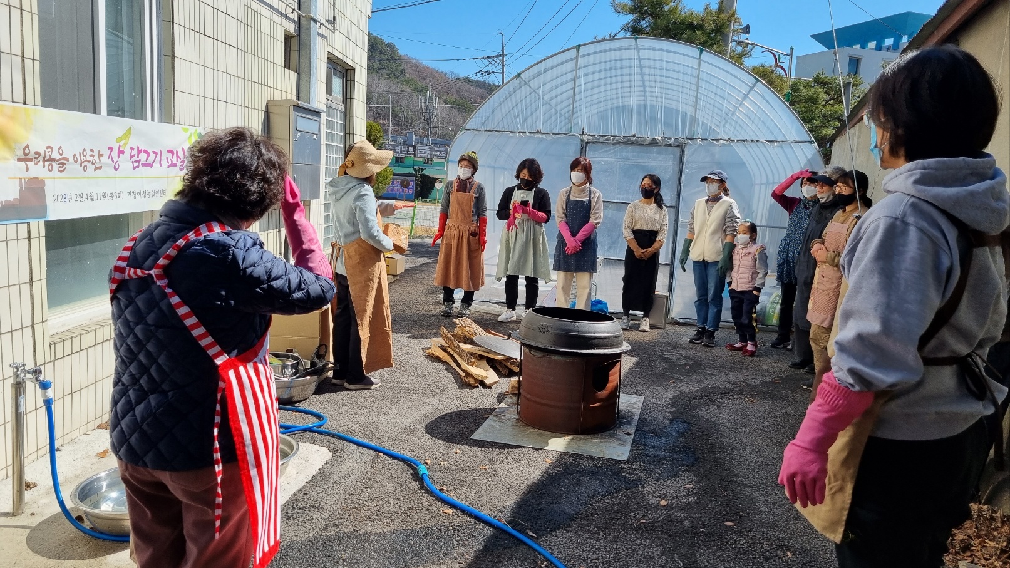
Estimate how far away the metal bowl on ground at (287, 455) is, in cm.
413.7
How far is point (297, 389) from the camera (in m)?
5.398
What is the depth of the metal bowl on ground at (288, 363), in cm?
555.5
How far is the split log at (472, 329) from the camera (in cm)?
747.9
